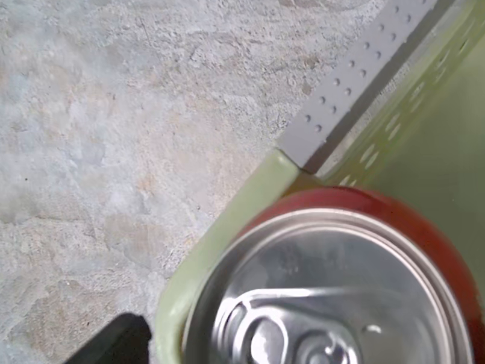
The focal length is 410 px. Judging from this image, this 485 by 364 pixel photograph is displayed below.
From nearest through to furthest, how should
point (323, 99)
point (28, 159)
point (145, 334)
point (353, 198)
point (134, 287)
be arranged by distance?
point (353, 198), point (145, 334), point (323, 99), point (134, 287), point (28, 159)

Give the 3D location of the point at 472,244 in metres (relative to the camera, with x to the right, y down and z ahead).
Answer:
(0.100, 0.026, 0.161)

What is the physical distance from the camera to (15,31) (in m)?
0.274

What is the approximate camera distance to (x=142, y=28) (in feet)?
0.802

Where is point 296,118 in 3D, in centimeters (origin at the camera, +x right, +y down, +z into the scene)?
(1.7, -1.7, 11.8)

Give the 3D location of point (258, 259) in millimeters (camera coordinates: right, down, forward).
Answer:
(4, 14, 81)

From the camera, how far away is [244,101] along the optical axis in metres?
0.215

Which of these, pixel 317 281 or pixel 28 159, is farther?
pixel 28 159

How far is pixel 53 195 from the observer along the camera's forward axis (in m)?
0.243

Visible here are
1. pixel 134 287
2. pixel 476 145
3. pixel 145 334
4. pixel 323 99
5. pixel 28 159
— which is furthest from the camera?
pixel 28 159

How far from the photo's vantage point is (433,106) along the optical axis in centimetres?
17.5

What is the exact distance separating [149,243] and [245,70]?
9.5cm

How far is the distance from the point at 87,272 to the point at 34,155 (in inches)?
2.78

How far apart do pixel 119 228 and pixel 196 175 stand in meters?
0.047

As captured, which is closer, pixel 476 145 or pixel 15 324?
pixel 476 145

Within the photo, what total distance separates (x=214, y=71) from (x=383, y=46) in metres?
0.126

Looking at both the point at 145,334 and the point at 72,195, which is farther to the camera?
the point at 72,195

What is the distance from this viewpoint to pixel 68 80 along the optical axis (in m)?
0.254

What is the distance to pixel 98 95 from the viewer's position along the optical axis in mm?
246

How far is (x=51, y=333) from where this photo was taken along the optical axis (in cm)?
22.9

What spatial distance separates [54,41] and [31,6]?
30 millimetres

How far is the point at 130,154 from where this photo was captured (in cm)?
23.2

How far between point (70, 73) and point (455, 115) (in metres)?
0.211
